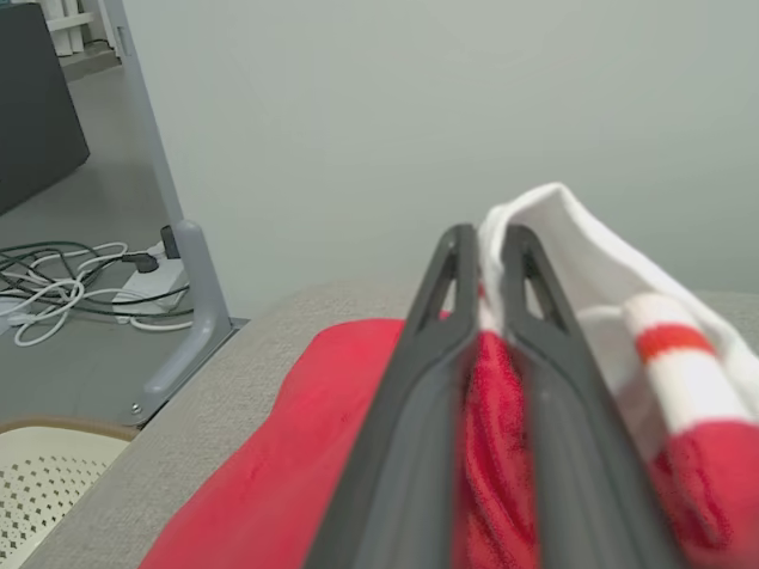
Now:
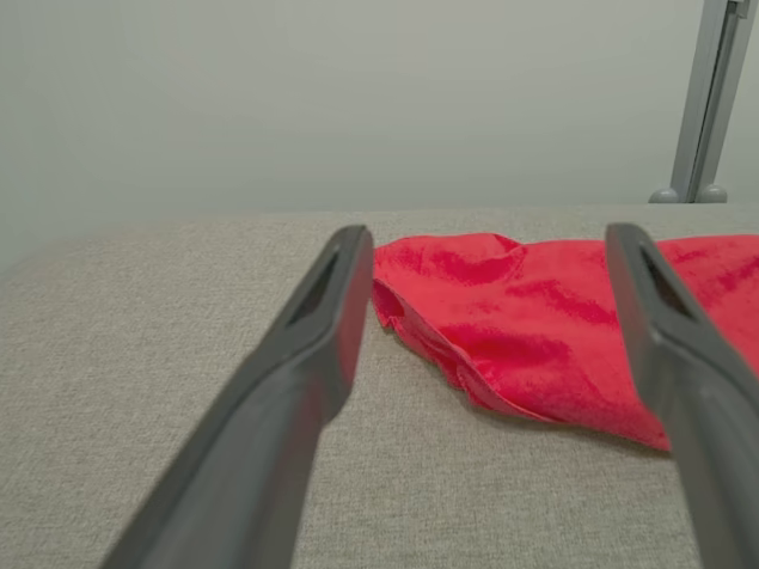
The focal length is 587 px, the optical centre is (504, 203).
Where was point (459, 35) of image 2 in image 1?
[711, 80]
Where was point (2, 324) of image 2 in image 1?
[259, 396]
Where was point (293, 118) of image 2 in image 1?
[519, 164]
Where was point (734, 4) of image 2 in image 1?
out of view
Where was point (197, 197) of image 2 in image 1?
[417, 237]
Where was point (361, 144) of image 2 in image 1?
[587, 194]
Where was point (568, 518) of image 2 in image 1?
out of view
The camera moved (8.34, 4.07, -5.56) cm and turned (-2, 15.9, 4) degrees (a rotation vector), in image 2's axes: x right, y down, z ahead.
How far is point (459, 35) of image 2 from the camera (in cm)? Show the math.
Same point in image 1: (711, 80)
Lens distortion: small
Without the rotation = (711, 80) rotated by (2, -15.9, -4) degrees = (532, 58)
Parallax in x = 532 − 459 = 73 px
Pixels from centre = 532 − 504 = 28 px
Depth = (focal length × move right − pixels from centre × move ahead) ÷ parallax = (587 × 8.34 − 28 × (-5.56)) ÷ 73 = (4895.58 − (-155.68)) ÷ 73 = 5051.26 ÷ 73 = 69.2 cm
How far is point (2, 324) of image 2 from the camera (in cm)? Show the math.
Same point in image 1: (259, 396)
Lens distortion: too large to triangulate
Estimated depth ≈ 34.8 cm
